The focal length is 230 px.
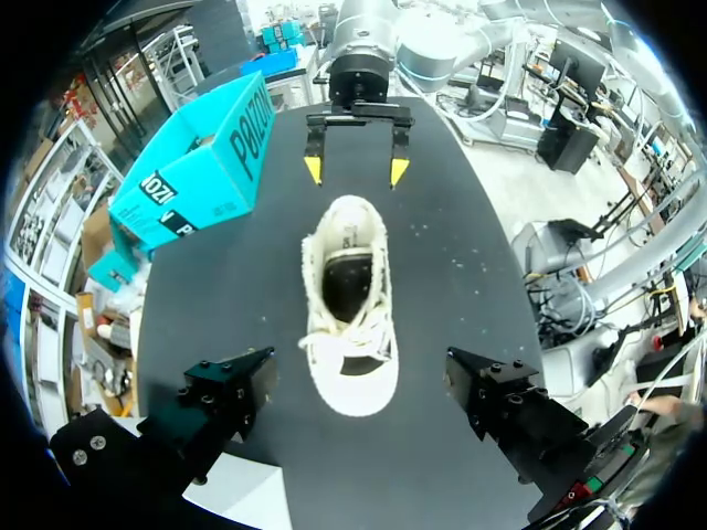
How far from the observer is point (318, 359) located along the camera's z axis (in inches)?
7.64

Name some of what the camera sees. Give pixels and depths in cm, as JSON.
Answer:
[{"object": "shoe", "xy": [350, 298], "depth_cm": 22.1}, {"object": "shoebox", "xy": [204, 166], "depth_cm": 25.1}]

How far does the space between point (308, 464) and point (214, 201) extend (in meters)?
0.405

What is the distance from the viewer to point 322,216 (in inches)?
13.78

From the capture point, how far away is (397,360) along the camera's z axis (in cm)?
21.2

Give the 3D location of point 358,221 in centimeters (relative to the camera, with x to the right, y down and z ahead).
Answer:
(-0.2, -6.5, 30.0)

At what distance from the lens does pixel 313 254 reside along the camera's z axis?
22.6 centimetres

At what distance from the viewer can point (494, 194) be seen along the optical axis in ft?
4.353

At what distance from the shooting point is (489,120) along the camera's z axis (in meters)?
1.430

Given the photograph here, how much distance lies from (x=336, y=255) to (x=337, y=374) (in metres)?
0.116

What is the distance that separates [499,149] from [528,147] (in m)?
0.323

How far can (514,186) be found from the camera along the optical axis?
1.375 metres

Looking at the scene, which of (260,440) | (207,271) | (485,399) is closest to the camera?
(485,399)

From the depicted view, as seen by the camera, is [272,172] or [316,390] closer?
[316,390]

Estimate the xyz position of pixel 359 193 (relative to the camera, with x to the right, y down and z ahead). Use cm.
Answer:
(0.0, -12.7, 36.7)

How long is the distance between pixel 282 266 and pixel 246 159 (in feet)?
0.700

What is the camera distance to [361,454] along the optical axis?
0.697 feet

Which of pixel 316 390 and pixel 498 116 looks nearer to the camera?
pixel 316 390
